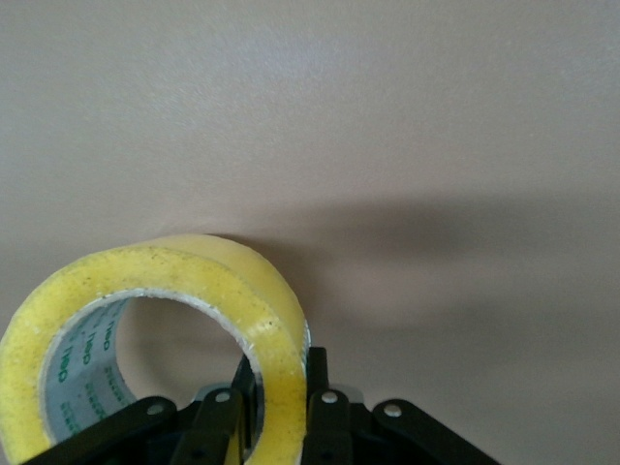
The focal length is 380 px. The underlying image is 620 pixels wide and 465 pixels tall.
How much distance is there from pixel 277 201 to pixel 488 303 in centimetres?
11.9

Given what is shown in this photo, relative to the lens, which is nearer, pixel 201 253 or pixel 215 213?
pixel 201 253

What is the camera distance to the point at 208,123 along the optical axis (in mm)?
183

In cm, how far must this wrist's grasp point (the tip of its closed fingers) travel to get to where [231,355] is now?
4.7

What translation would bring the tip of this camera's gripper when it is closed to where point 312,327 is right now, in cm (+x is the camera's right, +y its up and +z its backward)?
(1.1, 1.0, -3.4)

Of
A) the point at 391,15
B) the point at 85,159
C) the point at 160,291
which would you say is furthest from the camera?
the point at 85,159

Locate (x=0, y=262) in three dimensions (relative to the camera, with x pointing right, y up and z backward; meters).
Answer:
(-0.173, -0.016, -0.206)

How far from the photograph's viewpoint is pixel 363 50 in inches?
6.80

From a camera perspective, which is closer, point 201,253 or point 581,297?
point 201,253

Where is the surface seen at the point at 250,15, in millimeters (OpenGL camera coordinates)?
(-29, 102, -173)

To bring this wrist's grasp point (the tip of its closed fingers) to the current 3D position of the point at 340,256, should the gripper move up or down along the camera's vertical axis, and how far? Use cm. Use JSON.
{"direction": "up", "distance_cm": 4.8}

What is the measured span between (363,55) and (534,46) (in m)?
0.076

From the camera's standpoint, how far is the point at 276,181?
0.612 feet

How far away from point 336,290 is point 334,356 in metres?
0.037

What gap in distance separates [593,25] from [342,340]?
18.6 centimetres

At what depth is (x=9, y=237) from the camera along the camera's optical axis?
0.667ft

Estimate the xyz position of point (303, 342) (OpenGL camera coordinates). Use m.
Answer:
(-0.003, -0.043, -0.149)

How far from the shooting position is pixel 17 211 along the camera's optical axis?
0.200m

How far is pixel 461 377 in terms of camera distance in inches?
7.78

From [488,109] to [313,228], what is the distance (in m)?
0.099

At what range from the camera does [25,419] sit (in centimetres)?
12.8

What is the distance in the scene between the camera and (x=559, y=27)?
164 millimetres

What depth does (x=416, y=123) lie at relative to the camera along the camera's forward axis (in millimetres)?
177

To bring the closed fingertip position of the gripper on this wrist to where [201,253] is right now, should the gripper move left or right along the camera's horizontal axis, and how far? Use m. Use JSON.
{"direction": "left", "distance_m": 0.027}

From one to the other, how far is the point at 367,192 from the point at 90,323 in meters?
0.133

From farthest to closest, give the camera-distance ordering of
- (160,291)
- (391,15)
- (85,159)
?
(85,159), (391,15), (160,291)
